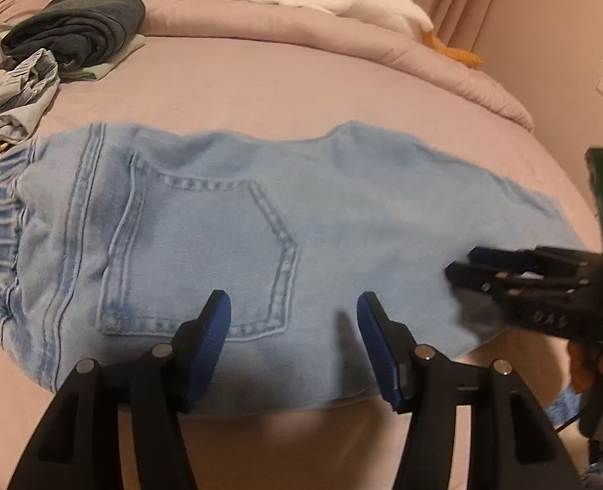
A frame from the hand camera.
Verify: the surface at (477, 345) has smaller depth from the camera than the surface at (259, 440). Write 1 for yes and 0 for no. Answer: 0
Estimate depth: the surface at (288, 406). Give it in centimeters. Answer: 11.1 centimeters.
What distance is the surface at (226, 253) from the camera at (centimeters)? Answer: 14.6 centimeters.
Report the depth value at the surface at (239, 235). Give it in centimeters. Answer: 15.4 centimeters.
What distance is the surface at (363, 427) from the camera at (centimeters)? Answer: 11.2 centimeters.
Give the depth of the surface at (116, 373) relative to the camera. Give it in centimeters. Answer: 6.4 centimeters.
